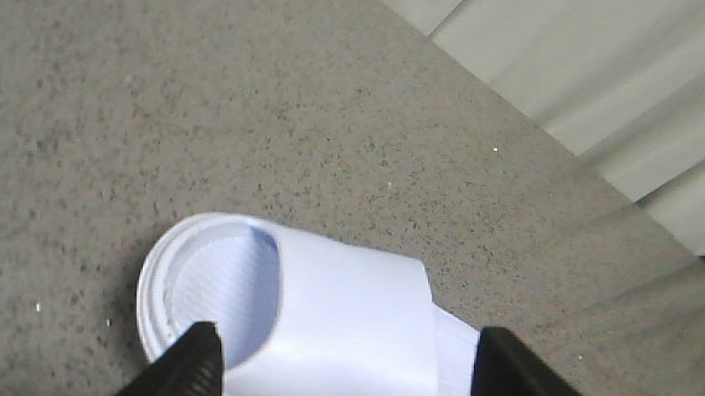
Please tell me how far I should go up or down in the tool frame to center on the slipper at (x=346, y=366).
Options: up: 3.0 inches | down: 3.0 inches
down: 3.0 inches

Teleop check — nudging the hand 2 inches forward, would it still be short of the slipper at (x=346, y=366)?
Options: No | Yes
Yes

